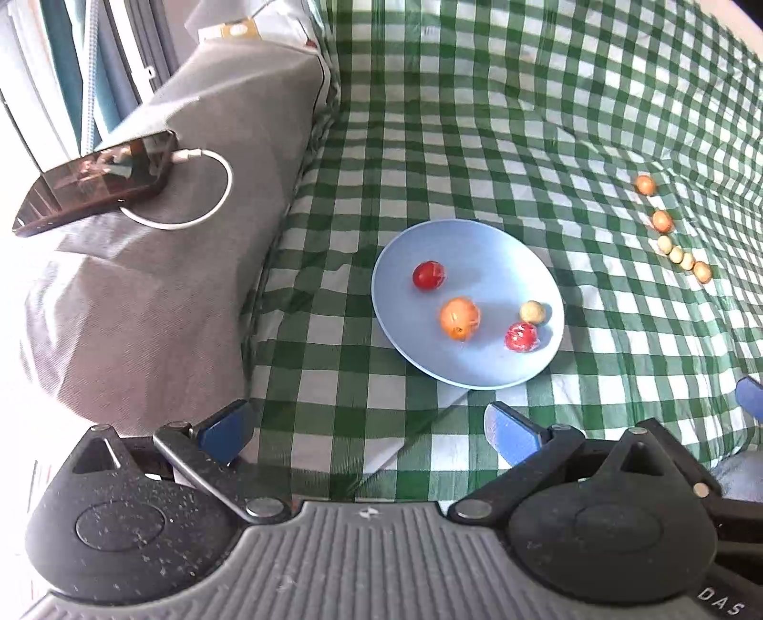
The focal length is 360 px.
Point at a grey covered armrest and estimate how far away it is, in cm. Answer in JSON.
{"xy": [131, 338], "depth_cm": 18.3}
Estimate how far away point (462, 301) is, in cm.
31.2
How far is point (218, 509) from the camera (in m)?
0.055
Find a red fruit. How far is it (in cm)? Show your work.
Location: (430, 274)
Endpoints: (412, 275), (445, 275)
Span in pixels = 445 - 412 = 33 px
Real span ≈ 3.2 cm
Distance from the camera = focal length × real span / span in pixels = 360 × 3.2 / 33 = 34.9 cm
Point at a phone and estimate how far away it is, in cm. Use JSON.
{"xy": [131, 170], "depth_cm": 20.3}
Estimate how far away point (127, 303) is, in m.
0.185
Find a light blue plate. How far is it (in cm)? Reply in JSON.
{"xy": [489, 267], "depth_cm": 37.2}
